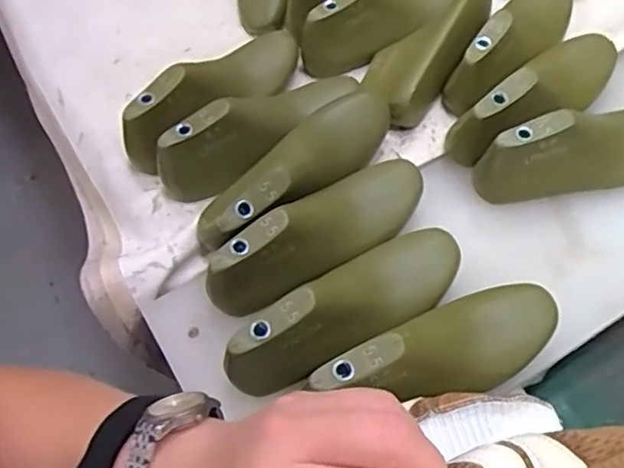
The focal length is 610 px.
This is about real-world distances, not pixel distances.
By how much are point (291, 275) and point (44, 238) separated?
1093 mm

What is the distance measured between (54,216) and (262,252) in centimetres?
111.1

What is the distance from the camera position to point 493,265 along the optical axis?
58.6 cm

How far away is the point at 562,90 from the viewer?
2.130 feet

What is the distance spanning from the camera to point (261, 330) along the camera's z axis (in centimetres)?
47.1

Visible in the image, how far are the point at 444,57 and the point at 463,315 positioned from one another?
0.298 m

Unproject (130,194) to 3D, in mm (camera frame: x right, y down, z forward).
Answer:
(-191, -41, 640)

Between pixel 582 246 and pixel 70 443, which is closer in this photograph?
pixel 70 443

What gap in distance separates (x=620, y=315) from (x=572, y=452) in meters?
0.378

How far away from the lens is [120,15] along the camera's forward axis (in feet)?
2.413

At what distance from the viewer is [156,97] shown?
0.589 metres

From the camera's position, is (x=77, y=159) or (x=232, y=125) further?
(x=77, y=159)

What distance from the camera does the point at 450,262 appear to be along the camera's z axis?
55.2 centimetres

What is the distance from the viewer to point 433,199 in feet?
2.017

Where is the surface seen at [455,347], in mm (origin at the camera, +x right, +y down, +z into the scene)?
(115, 92, 488)

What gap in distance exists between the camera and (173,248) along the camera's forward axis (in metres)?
0.569

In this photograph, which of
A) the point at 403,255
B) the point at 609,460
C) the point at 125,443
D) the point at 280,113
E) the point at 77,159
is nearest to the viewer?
the point at 609,460

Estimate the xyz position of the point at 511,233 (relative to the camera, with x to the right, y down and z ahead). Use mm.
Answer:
(199, 0, 605)

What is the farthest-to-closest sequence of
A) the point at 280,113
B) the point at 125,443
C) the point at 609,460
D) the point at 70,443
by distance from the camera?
the point at 280,113 > the point at 70,443 > the point at 125,443 > the point at 609,460

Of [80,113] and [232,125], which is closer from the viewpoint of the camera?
[232,125]

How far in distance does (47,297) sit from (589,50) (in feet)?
4.119

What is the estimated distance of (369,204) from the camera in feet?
1.885

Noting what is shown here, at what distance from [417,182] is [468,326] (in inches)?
6.15
